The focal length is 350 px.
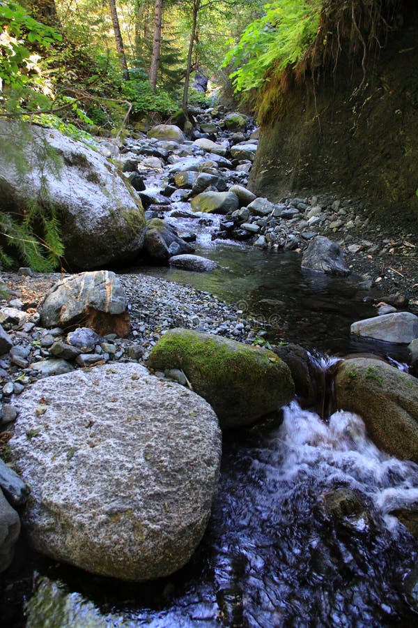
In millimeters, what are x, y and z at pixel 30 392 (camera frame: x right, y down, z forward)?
(-1300, 570, 2518)

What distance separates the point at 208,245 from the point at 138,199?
8.48 feet

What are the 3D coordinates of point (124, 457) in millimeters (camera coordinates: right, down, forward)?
(-514, 869, 2100)

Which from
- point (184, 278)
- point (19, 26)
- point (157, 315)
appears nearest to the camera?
point (19, 26)

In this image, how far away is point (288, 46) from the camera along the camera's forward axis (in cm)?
820

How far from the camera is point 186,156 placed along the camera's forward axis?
17.3 meters

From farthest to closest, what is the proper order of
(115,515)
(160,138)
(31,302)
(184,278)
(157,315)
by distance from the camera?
(160,138) → (184,278) → (157,315) → (31,302) → (115,515)

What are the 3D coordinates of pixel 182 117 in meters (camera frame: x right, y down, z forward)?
(-1.61, -12.11, 21.38)

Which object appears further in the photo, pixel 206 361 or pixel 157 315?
pixel 157 315

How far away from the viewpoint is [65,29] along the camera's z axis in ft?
13.3

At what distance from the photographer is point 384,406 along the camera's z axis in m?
3.22

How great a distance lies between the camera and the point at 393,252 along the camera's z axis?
23.0ft

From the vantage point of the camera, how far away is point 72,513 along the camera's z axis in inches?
72.6

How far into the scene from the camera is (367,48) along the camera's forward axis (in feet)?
25.4

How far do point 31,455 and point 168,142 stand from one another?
1908 centimetres

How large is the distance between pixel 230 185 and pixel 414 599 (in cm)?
1290

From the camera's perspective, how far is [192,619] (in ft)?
5.95

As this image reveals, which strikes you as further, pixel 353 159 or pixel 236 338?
pixel 353 159

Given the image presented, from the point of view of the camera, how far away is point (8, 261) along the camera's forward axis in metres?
2.38

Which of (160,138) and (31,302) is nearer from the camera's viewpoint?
(31,302)

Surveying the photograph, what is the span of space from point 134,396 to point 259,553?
1335 mm

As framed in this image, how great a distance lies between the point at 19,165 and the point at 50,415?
1.59 metres

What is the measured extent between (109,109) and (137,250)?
13.7 feet
